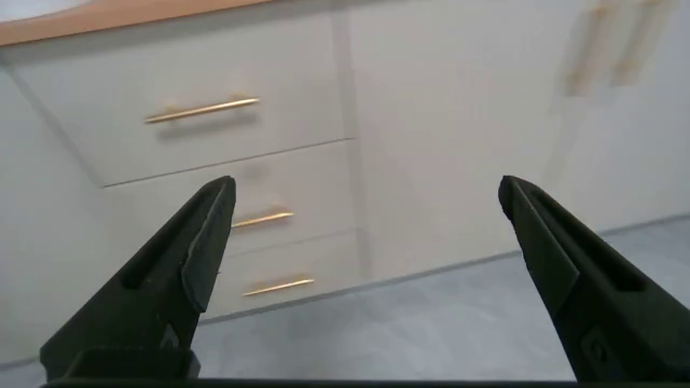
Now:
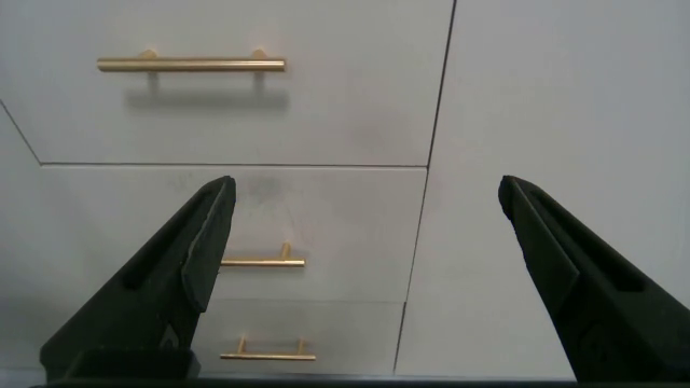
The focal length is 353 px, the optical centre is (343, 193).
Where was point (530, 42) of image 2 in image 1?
[384, 57]
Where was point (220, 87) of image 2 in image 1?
[216, 118]
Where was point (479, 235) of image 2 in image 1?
[392, 171]
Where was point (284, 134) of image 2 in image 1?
[258, 136]
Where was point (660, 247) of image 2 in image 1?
[505, 154]
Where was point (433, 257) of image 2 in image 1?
[368, 191]
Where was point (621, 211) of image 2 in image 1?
[473, 137]
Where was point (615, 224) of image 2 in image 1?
[472, 146]
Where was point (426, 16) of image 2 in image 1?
[323, 56]
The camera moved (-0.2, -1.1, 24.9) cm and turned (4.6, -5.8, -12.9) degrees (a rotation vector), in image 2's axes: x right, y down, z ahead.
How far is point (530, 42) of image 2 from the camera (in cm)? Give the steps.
Same point in image 1: (384, 57)
Lens distortion: small
With the camera's turn undone = (384, 57) rotated by (-4.6, 5.8, 12.9) degrees = (445, 102)
Disparity in x = 445 - 530 = -85 px
Pixels from centre = 445 - 343 = 102 px
Depth = (focal length × move right - pixels from centre × move ahead) / disparity = (353 × (-0.2) - 102 × 24.9) / (-85) = (-70.6 - 2539.8) / (-85) = -2610.4 / (-85) = 30.7 cm
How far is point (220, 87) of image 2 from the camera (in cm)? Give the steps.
Same point in image 1: (216, 118)
Lens distortion: small
With the camera's turn undone = (216, 118) rotated by (-4.6, 5.8, 12.9) degrees = (272, 127)
Disparity in x = 272 - 220 = 52 px
Pixels from centre = 272 - 343 = -71 px
Depth = (focal length × move right - pixels from centre × move ahead) / disparity = (353 × (-0.2) - (-71) × 24.9) / 52 = (-70.6 - (-1767.9)) / 52 = 1697.3 / 52 = 32.6 cm
